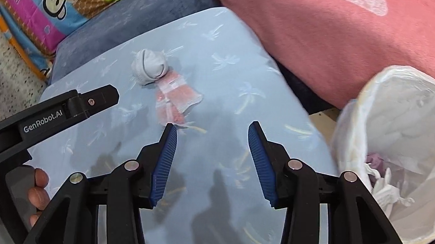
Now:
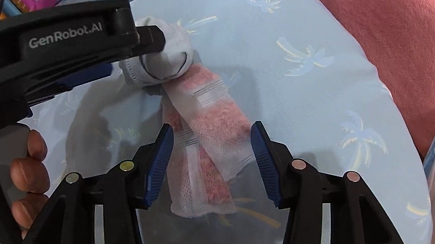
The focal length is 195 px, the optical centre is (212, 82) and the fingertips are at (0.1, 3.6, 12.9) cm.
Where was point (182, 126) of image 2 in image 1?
[164, 97]
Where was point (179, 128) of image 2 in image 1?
[163, 99]
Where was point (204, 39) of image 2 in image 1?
[176, 58]
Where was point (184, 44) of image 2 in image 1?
[161, 60]
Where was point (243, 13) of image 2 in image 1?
[197, 42]
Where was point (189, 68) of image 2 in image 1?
[166, 72]
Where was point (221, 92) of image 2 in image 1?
[181, 82]
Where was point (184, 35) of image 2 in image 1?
[161, 56]
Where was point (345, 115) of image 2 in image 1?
[241, 84]
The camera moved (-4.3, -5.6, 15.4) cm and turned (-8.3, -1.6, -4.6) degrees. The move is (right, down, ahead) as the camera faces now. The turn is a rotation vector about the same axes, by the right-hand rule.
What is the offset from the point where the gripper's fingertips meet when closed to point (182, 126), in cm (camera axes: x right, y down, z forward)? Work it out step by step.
Match in image 1: (164, 97)
Lens distortion: small
Corrected for the turn = (164, 97) rotated by (8.3, 1.6, 4.6) degrees = (170, 65)
Shift in y = 65 - 126 = -61 px
Pixels from centre = 65 - 82 = -17 px
Depth = (focal length * move down - pixels from centre * move ahead) / shift = (195 * (-5.6) - (-17) * 15.4) / (-61) = (-1092 - (-261.8)) / (-61) = -830.2 / (-61) = 13.6 cm
Right of the camera: about -2.2 cm
Down from the camera: about 3.2 cm
From the fingertips = (right, down, depth) - fingertips = (-2.2, 3.2, 13.6) - (0.1, 3.6, 12.9) = (-2.3, -0.4, 0.7) cm
Between the fingers? maybe
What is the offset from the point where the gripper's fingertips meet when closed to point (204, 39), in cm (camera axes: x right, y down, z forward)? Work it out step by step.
Match in image 1: (176, 58)
Lens distortion: too large to triangulate
Estimated depth: about 18.4 cm
Right of the camera: about -0.7 cm
Down from the camera: about -4.2 cm
From the fingertips = (right, down, depth) - fingertips = (-0.7, -4.2, 18.4) - (0.1, 3.6, 12.9) = (-0.8, -7.8, 5.5) cm
Between the fingers? no
